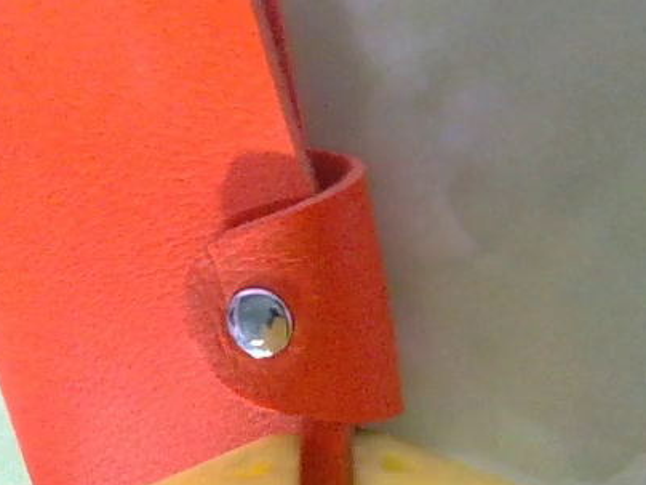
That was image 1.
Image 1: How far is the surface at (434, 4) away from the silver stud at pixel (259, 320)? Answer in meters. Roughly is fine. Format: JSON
{"result_m": 0.05}
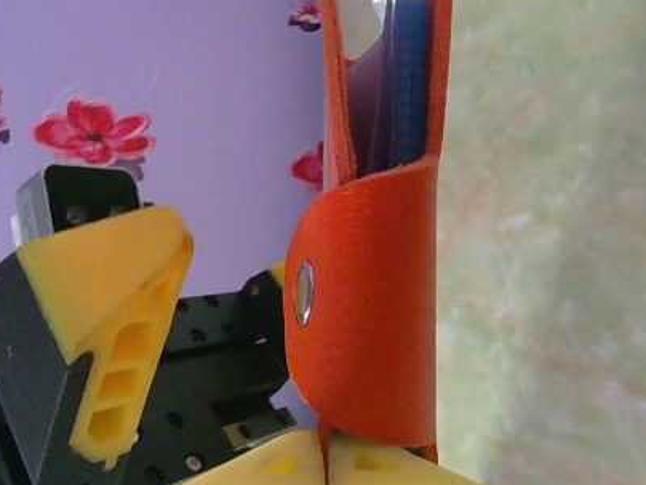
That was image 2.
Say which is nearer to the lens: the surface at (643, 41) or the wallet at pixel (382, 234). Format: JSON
{"result": "wallet at pixel (382, 234)"}
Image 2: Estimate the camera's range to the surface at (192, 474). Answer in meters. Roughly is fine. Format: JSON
{"result_m": 0.21}
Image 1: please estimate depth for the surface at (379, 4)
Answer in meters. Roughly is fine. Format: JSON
{"result_m": 0.08}
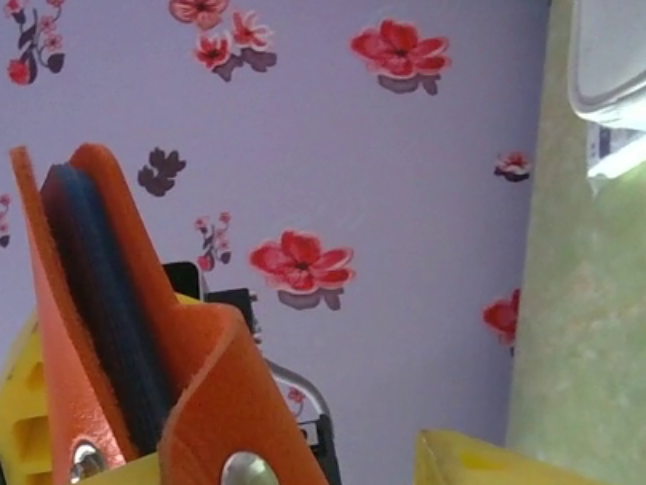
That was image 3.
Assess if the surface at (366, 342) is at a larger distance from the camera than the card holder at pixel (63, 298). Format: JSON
{"result": true}
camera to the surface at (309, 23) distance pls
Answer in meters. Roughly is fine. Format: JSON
{"result_m": 0.73}
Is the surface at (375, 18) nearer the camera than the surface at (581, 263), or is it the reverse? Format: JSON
{"result": "surface at (581, 263)"}
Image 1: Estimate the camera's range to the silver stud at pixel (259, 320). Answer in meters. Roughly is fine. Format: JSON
{"result_m": 0.08}
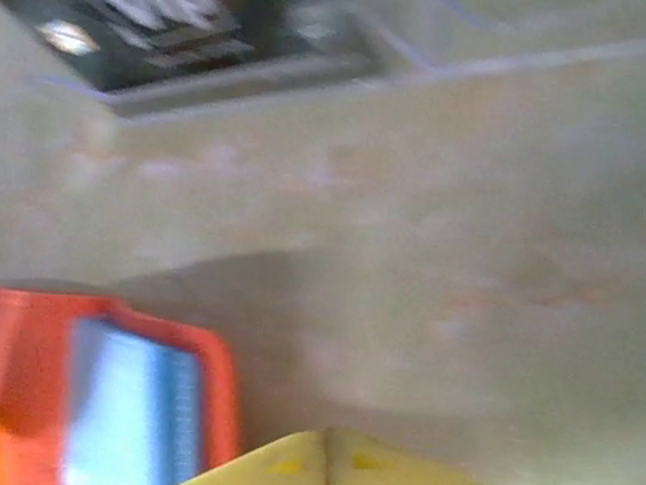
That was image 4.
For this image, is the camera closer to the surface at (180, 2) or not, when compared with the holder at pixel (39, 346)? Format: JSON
{"result": true}
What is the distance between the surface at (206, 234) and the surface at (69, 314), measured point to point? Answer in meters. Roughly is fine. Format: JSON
{"result_m": 0.06}
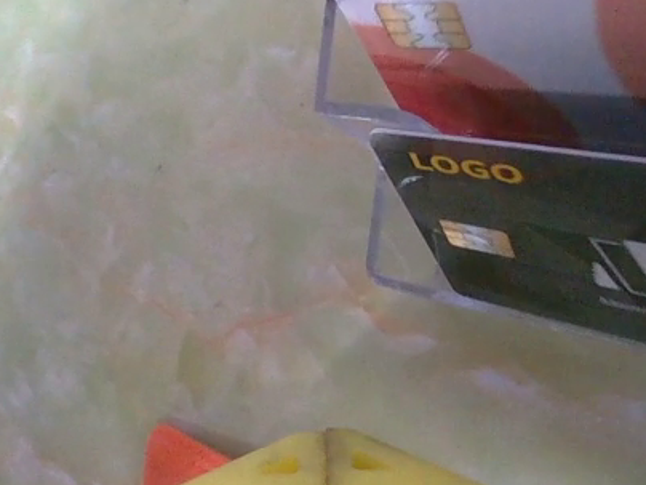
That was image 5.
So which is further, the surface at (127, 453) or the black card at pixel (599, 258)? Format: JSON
{"result": "surface at (127, 453)"}
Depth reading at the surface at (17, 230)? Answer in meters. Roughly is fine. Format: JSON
{"result_m": 0.22}
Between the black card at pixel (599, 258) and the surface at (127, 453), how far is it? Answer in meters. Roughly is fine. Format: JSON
{"result_m": 0.15}
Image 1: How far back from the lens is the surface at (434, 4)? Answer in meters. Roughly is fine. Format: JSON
{"result_m": 0.08}
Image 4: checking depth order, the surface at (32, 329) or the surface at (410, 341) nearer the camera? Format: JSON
{"result": "surface at (410, 341)"}
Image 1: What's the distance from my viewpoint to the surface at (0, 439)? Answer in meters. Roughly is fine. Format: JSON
{"result_m": 0.14}
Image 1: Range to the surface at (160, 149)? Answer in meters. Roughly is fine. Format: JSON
{"result_m": 0.09}
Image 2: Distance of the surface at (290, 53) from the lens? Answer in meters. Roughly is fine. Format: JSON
{"result_m": 0.71}
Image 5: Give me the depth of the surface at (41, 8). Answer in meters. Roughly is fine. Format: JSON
{"result_m": 0.21}
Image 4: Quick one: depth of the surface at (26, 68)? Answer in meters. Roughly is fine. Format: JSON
{"result_m": 0.21}
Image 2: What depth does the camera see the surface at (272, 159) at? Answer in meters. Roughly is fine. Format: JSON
{"result_m": 0.72}
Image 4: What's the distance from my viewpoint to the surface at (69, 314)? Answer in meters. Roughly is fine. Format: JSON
{"result_m": 0.19}
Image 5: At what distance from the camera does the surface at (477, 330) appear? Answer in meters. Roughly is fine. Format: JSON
{"result_m": 0.13}
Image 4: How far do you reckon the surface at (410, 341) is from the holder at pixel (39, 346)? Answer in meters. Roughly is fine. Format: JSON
{"result_m": 0.12}
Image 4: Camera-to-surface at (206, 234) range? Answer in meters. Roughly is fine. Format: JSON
{"result_m": 0.16}
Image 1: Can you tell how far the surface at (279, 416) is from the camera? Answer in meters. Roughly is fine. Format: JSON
{"result_m": 0.09}
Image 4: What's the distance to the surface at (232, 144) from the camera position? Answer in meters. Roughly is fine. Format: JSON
{"result_m": 0.15}
